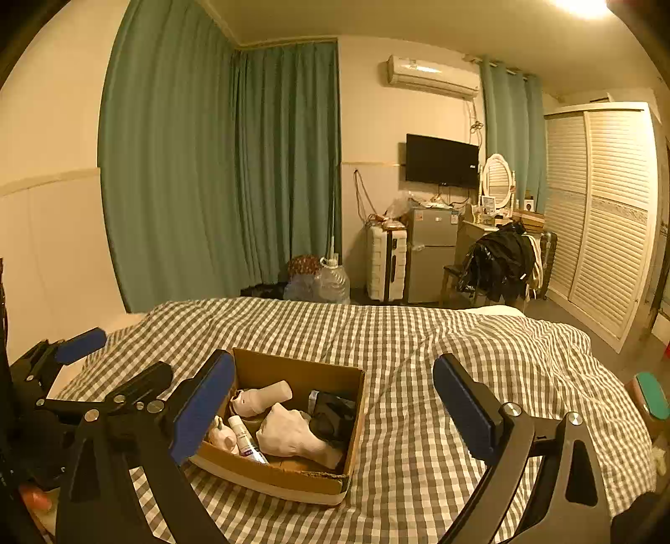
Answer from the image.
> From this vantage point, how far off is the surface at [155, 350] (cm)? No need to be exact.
It's roughly 39 cm from the lens.
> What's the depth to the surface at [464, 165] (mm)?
About 2010 mm from the camera.
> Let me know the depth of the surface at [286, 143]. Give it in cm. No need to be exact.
Approximately 211 cm.
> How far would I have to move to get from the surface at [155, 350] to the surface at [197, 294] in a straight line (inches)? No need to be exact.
Roughly 45 in in a straight line.
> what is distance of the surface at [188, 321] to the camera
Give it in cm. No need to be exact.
Close to 49 cm.
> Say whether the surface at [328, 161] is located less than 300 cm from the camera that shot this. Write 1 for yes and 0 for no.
1
